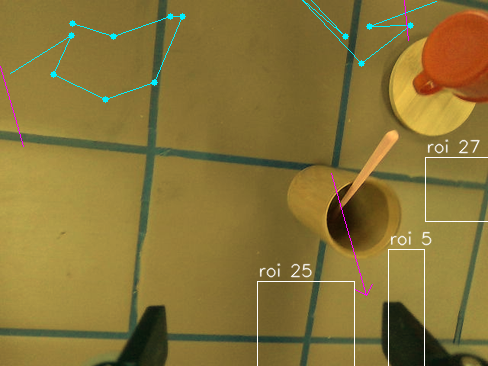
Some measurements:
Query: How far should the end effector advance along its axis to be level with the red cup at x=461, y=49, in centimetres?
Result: about 16.9 centimetres
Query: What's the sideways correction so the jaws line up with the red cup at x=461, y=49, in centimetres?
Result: right: 17.8 centimetres
